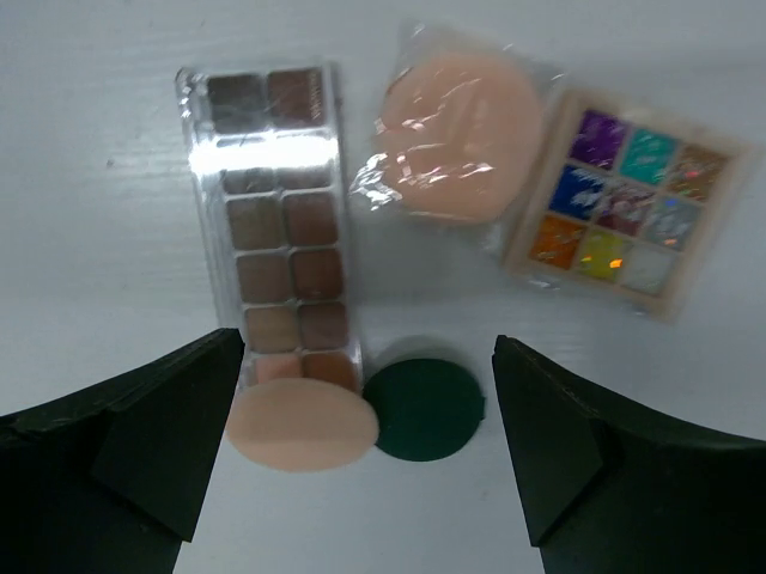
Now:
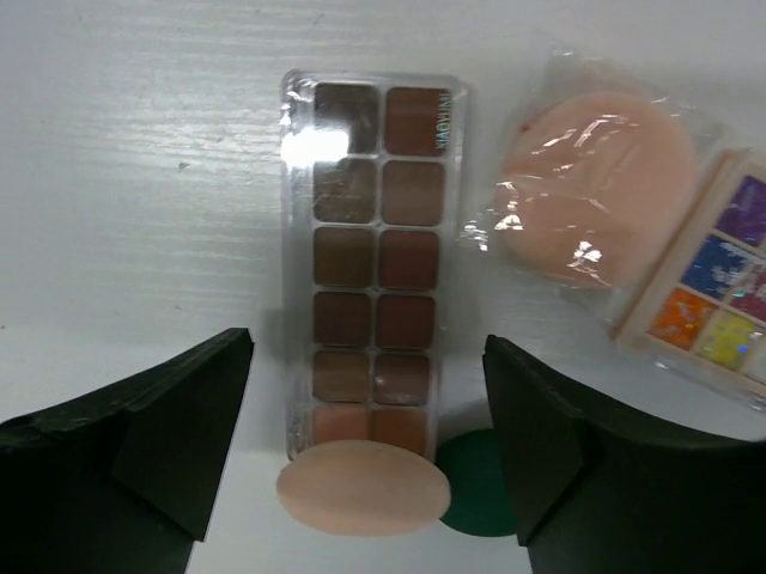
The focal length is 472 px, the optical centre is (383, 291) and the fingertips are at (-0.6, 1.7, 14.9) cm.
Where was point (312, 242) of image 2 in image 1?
[226, 214]
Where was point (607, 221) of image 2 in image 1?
[472, 166]
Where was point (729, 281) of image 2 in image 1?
[591, 203]
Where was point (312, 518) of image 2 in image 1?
[263, 455]
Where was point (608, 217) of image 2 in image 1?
[472, 162]
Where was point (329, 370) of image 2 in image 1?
[260, 324]
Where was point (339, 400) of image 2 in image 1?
[273, 350]
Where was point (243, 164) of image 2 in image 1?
[161, 154]
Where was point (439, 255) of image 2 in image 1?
[336, 211]
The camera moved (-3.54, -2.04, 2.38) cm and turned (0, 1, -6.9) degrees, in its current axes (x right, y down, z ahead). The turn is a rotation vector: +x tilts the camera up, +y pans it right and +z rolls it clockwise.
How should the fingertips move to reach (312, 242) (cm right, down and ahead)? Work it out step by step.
Match in image 1: (226, 214)
Lens distortion: small
Corrected for the turn = (226, 214) rotated by (0, -1, 6.9) degrees = (227, 195)
Parallax in x = 227 - 312 = -85 px
Pixels from centre = 227 - 383 = -156 px
Depth = (focal length * move right - pixels from centre * move ahead) / parallax = (472 * (-3.54) - (-156) * 2.38) / (-85) = (-1670.88 - (-371.28)) / (-85) = -1299.6 / (-85) = 15.3 cm
Right of the camera = (x - centre x) * depth / focal length = (312 - 383) * 15.3 / 472 = -2.3 cm
Down from the camera = (y - centre y) * depth / focal length = (242 - 291) * 15.3 / 472 = -1.6 cm
From the fingertips = (right, down, depth) - fingertips = (-2.3, -1.6, 15.3) - (-0.6, 1.7, 14.9) = (-1.7, -3.3, 0.4) cm
If I closed now, would that point be between the fingertips? no
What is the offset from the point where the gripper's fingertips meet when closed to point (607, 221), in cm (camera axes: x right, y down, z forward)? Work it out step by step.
Match in image 1: (472, 166)
Lens distortion: small
Corrected for the turn = (472, 166) rotated by (0, -1, 6.9) degrees = (478, 177)
Parallax in x = 478 - 607 = -129 px
Pixels from centre = 478 - 383 = 95 px
Depth = (focal length * move right - pixels from centre * move ahead) / parallax = (472 * (-3.54) - 95 * 2.38) / (-129) = (-1670.88 - 226.1) / (-129) = -1896.98 / (-129) = 14.7 cm
Right of the camera = (x - centre x) * depth / focal length = (607 - 383) * 14.7 / 472 = 7.0 cm
Down from the camera = (y - centre y) * depth / focal length = (221 - 291) * 14.7 / 472 = -2.2 cm
From the fingertips = (right, down, depth) - fingertips = (7.0, -2.2, 14.7) - (-0.6, 1.7, 14.9) = (7.6, -3.9, -0.2) cm
If I closed now, would that point be between the fingertips? no
